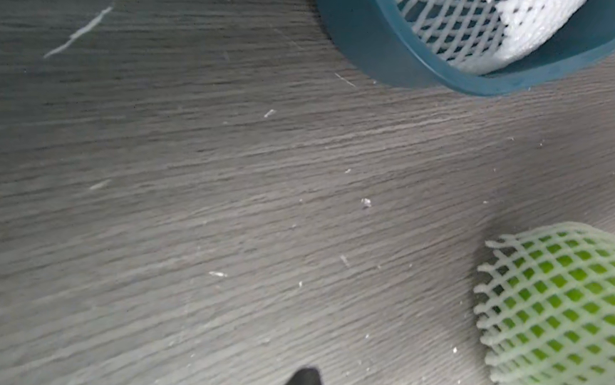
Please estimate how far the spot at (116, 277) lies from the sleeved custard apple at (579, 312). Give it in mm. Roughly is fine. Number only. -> 173
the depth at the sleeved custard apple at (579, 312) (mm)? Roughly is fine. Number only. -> 190
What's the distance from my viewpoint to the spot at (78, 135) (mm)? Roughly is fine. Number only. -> 177
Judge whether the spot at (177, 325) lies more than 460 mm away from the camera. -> nope
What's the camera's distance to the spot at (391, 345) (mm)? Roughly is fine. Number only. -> 218
